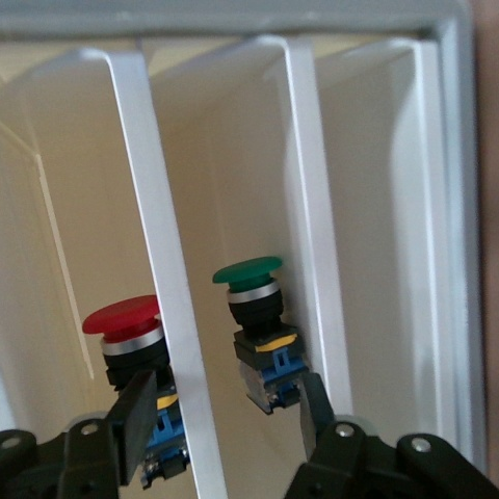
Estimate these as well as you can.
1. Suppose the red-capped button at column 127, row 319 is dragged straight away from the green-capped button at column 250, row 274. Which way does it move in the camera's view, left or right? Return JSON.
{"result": "left"}
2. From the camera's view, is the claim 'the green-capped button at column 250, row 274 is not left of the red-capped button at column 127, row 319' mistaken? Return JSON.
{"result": "no"}
